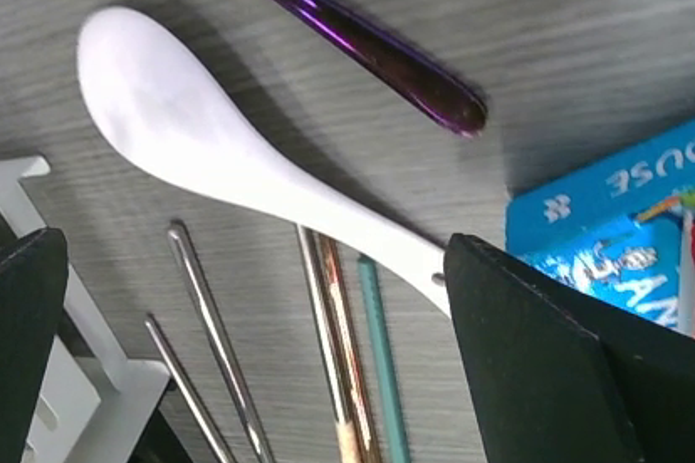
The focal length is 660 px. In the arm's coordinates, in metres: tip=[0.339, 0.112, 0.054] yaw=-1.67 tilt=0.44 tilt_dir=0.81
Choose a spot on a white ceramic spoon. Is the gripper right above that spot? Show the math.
White ceramic spoon: pixel (155, 103)
Spot straight below the gripper: (289, 180)
Gap right in the image ≈ -0.034 m
Gap up in the image ≈ 0.020 m
Image right, in the arm's axes = (cos(yaw), sin(yaw)) = (cos(-1.67), sin(-1.67)) = (-0.099, -0.995)
Image up, in the arm's axes = (-sin(yaw), cos(yaw)) = (0.995, -0.099)
Move = gap right × image right + gap up × image up = -0.034 × (-0.099, -0.995) + 0.020 × (0.995, -0.099) = (0.023, 0.032) m
Target = tip + move = (0.339, 0.112) + (0.023, 0.032) = (0.362, 0.144) m
Length of the move = √(0.023² + 0.032²) = 0.039 m
Lined up (within 0.02 m)? 0.039 ≥ 0.02, so no
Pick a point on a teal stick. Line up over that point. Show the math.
Teal stick: pixel (368, 274)
Spot straight below the gripper: (289, 180)
Gap right in the image ≈ 0.022 m
Gap up in the image ≈ -0.035 m
Image right, in the arm's axes = (cos(yaw), sin(yaw)) = (cos(-1.67), sin(-1.67)) = (-0.099, -0.995)
Image up, in the arm's axes = (-sin(yaw), cos(yaw)) = (0.995, -0.099)
Move = gap right × image right + gap up × image up = 0.022 × (-0.099, -0.995) + (-0.035) × (0.995, -0.099) = (-0.037, -0.018) m
Target = tip + move = (0.339, 0.112) + (-0.037, -0.018) = (0.302, 0.094) m
Length of the move = √((-0.037)² + (-0.018)²) = 0.041 m
Lined up already (within 0.02 m)? 0.041 ≥ 0.02, so no
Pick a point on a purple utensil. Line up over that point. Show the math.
Purple utensil: pixel (402, 66)
Spot straight below the gripper: (289, 180)
Gap right in the image ≈ 0.023 m
Gap up in the image ≈ 0.032 m
Image right, in the arm's axes = (cos(yaw), sin(yaw)) = (cos(-1.67), sin(-1.67)) = (-0.099, -0.995)
Image up, in the arm's axes = (-sin(yaw), cos(yaw)) = (0.995, -0.099)
Move = gap right × image right + gap up × image up = 0.023 × (-0.099, -0.995) + 0.032 × (0.995, -0.099) = (0.030, -0.026) m
Target = tip + move = (0.339, 0.112) + (0.030, -0.026) = (0.369, 0.086) m
Length of the move = √(0.030² + (-0.026)²) = 0.040 m
Lined up already (within 0.02 m)? 0.040 ≥ 0.02, so no
